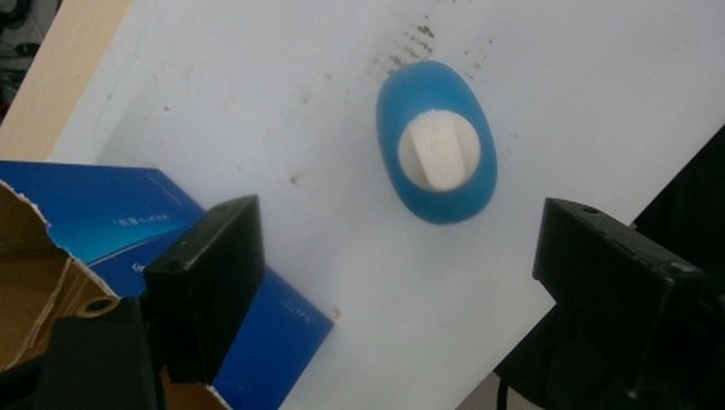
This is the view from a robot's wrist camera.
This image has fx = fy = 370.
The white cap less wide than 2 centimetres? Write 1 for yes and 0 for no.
0

